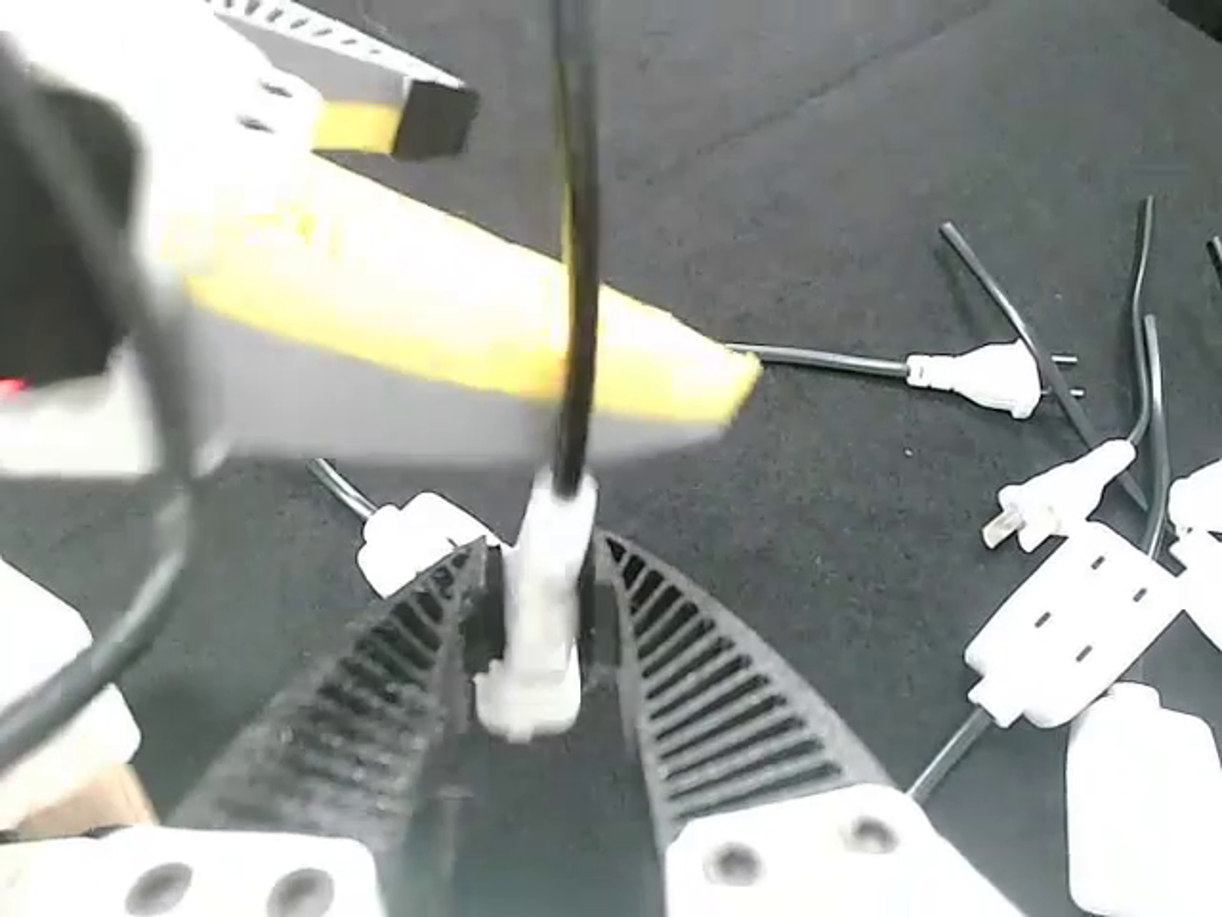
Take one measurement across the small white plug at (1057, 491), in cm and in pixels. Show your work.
Physical size ≈ 1.8 cm
Endpoints: (1049, 471), (1073, 525)
Size in pixels = √((1073 - 1049)² + (525 - 471)²) = 59 px
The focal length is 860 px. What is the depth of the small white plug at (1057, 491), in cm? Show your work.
Distance = focal length × physical size / size in pixels = 860 × 1.8 / 59 = 26.2 cm
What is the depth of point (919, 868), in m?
0.07
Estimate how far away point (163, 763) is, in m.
0.22
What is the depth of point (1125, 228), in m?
0.32
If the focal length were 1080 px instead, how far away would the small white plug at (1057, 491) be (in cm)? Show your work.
Distance = focal length × physical size / size in pixels = 1080 × 1.8 / 59 = 32.9 cm
